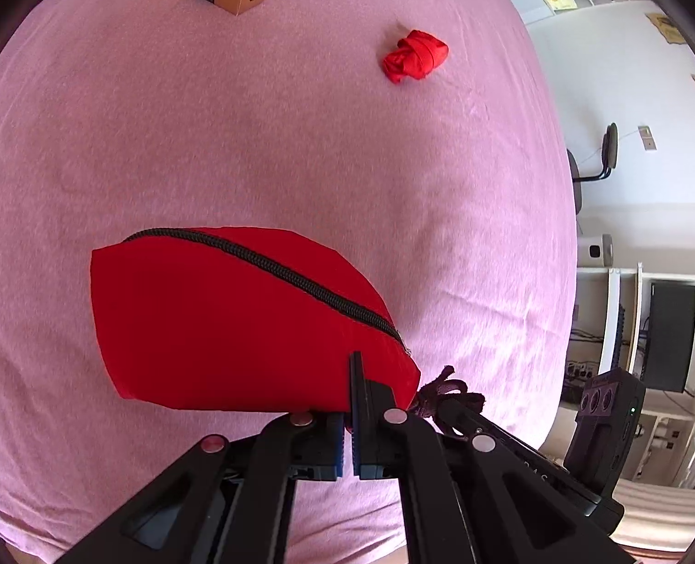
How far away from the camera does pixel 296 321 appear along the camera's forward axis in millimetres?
101

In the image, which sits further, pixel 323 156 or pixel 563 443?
pixel 563 443

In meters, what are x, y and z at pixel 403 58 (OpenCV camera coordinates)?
(0.056, -0.224, 0.212)

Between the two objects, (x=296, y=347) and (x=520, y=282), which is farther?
(x=520, y=282)

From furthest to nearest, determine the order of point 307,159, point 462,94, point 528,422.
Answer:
point 528,422, point 462,94, point 307,159

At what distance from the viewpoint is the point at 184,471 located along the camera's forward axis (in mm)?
51

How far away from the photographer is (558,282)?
1.478ft

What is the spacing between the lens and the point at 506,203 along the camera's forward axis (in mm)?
334

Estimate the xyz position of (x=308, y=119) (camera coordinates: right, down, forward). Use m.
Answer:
(-0.030, -0.127, 0.193)

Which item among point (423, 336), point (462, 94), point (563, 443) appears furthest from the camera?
point (563, 443)

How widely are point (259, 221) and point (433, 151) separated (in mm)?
194

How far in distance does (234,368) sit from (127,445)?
14.2 cm

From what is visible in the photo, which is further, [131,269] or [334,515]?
[334,515]

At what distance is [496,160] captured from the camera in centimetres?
32.8

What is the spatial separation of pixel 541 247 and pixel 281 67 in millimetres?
456

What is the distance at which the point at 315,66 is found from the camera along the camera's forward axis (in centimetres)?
19.3

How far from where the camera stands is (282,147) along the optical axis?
0.604 feet

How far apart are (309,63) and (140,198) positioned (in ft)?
0.58

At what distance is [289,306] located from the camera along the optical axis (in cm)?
10.2

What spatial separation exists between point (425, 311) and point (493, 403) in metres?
0.21

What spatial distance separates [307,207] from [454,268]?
162 millimetres

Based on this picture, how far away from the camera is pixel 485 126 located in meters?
0.32

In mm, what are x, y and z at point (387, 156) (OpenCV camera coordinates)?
(36, -111, 231)
